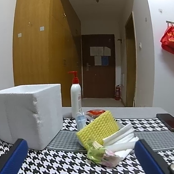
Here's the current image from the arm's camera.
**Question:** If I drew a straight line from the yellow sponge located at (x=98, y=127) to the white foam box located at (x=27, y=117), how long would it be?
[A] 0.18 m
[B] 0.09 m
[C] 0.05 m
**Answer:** [A]

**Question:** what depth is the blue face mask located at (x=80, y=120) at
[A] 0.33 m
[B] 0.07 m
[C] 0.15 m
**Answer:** [A]

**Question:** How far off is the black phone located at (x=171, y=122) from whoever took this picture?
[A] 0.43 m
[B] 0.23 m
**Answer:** [A]

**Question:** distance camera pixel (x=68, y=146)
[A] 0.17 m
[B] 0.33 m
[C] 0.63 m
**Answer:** [B]

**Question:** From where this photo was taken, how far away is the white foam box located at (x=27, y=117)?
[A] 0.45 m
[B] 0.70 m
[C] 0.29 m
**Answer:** [C]

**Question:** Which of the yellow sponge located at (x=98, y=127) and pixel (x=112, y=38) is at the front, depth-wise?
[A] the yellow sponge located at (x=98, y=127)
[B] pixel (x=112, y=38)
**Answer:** [A]

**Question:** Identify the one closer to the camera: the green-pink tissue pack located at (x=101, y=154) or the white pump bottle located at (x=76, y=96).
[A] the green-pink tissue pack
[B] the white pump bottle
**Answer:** [A]

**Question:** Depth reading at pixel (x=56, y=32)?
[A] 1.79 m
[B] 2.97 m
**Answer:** [A]

